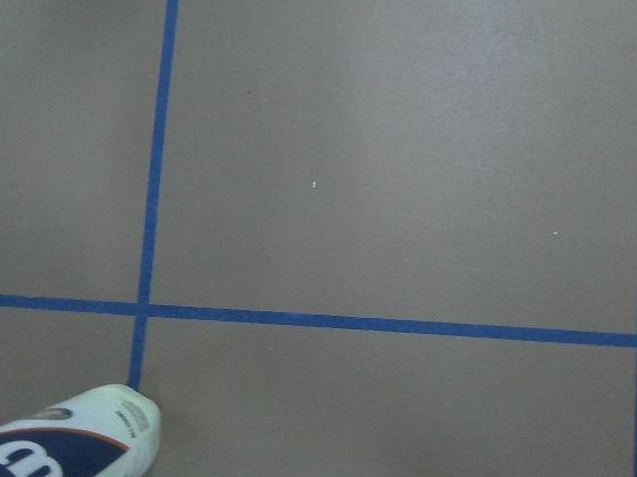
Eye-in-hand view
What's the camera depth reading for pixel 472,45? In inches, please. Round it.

17 inches

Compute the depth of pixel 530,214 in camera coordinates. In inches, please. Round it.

16 inches

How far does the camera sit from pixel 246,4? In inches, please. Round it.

18 inches

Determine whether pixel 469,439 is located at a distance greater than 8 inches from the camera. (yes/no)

Yes

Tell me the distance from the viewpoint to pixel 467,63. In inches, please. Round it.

17 inches

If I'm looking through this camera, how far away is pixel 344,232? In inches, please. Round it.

17 inches

